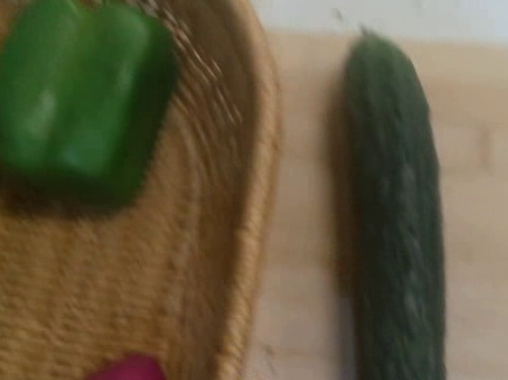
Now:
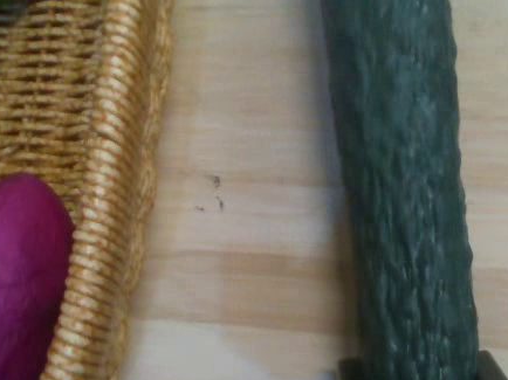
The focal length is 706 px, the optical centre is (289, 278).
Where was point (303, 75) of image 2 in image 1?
[338, 277]
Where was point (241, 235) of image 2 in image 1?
out of view
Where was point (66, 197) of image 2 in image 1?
[151, 356]
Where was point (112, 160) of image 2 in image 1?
[224, 363]
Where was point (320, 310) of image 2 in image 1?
out of view
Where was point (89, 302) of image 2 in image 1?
out of view
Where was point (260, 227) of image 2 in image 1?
out of view
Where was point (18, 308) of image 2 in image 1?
out of view
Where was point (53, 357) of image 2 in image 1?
out of view
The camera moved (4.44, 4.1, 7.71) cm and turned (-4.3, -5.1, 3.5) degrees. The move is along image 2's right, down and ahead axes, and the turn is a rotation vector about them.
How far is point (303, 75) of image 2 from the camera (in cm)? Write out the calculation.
In image 1: (338, 277)
Lens distortion: small
Without the rotation = (338, 277) rotated by (4.3, 5.1, -3.5) degrees = (400, 219)
Disparity in y = 219 − 75 = 144 px
Pixels from centre = 219 − 278 = -59 px
Depth = (focal length × move down − pixels from centre × move ahead) / disparity = (706 × 4.1 − (-59) × 7.71) / 144 = (2894.6 − (-454.89)) / 144 = 3349.49 / 144 = 23.3 cm
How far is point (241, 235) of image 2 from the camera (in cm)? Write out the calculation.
In image 1: out of view, so can't triangulate
Depth by eye ≈ 23.1 cm
